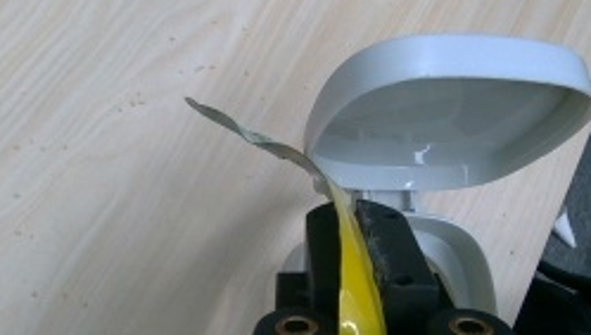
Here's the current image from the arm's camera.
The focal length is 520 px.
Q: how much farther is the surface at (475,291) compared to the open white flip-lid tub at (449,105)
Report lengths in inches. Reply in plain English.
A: Approximately 1.5 in.
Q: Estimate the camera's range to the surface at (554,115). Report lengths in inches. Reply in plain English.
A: Roughly 5.8 in from the viewpoint.
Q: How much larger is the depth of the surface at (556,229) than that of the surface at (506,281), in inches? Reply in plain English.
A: About 28.9 in.
